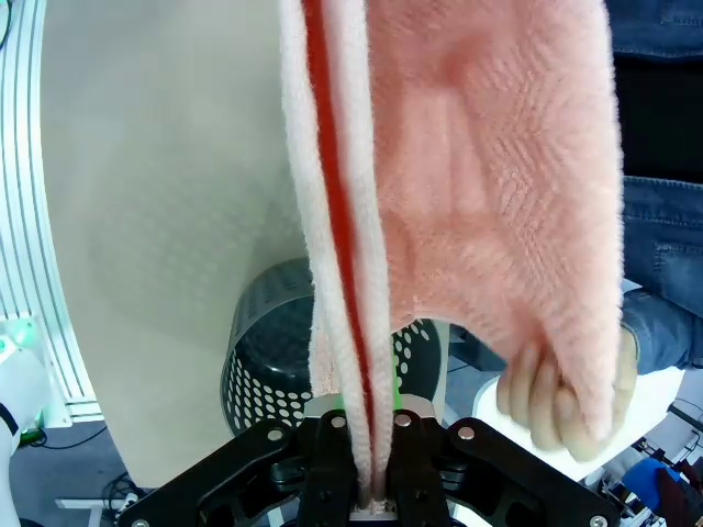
camera to the spot at (236, 179) distance pls
49.1 cm
Compute the depth of the spot at (92, 451) in camera coordinates.
150.4 cm
From the camera, how far is the spot at (101, 352)?
48.6 cm
Camera distance of the spot at (205, 186)?
48.1 cm
Does the spot at (208, 194) appear deeper in the image than the spot at (74, 414)?
no
Guess how far the spot at (634, 399) is from the lens.
106.7 cm
how far is it the spot at (205, 186) to the spot at (208, 194)
1.2 cm
